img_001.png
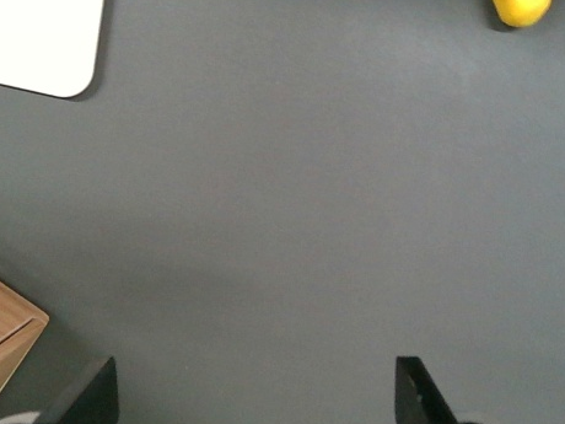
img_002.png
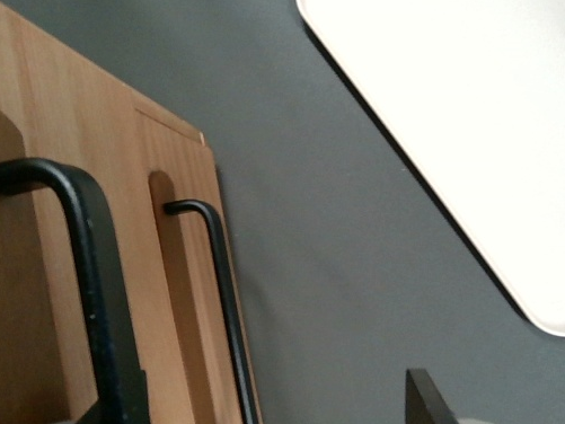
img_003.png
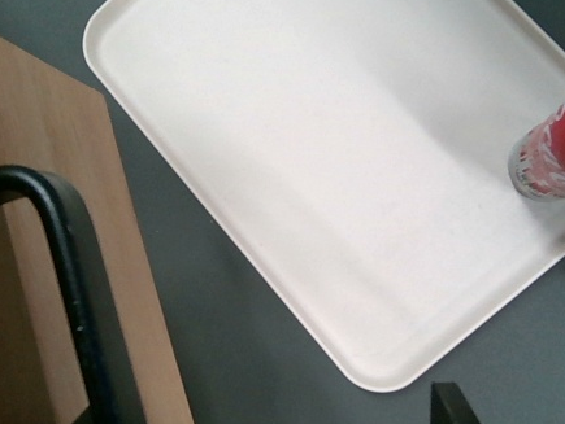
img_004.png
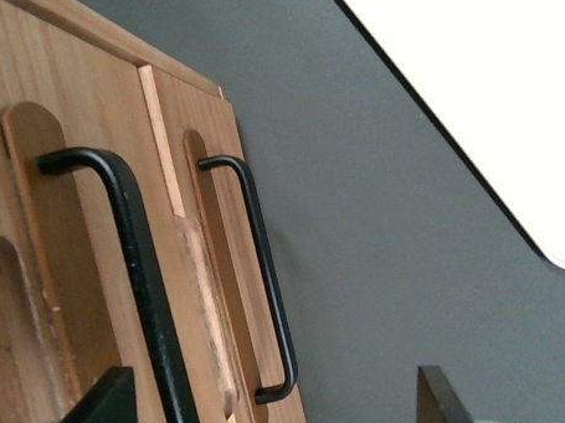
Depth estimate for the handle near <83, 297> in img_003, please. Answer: Approx. 0.121 m
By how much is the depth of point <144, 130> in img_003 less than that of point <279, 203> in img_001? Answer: 0.149 m
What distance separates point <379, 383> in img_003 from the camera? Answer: Approx. 0.367 m
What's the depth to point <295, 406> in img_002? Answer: Approx. 0.386 m
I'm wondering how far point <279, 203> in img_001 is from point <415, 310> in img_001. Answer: Approx. 0.213 m
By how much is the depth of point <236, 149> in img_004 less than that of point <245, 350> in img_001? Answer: 0.179 m
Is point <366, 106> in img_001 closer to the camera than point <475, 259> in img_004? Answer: No
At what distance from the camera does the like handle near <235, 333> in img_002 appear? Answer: Approx. 0.259 m
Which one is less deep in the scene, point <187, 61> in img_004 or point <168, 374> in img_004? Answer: Point <168, 374> in img_004
